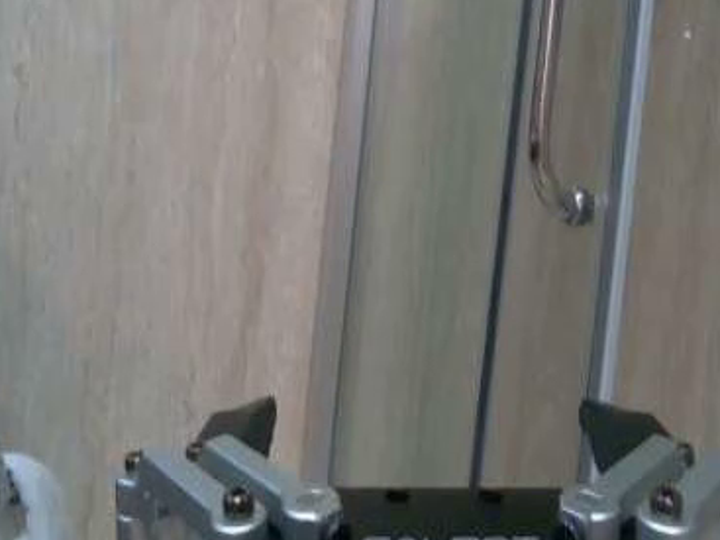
1. closer one? pixel (295, 89) / pixel (558, 366)
pixel (295, 89)
2. Give me the depth of pixel (244, 105). Measure in centimetres. Number only.
75.1
3. Pixel (314, 67) is less than 30 cm from camera, true? Answer yes or no.
no
4. Give me the range from the camera to pixel (169, 150). Measure in centimetres. Number only.
73.6
5. Let me know the depth of pixel (118, 136). Measure in centimetres. Number only.
72.0
6. In this picture, how far from the camera is pixel (363, 36) (centimetres)? Number only.
75.1
7. How far apart, point to point, are pixel (363, 36) and pixel (118, 136) (centimetres)? Number only.
29.3
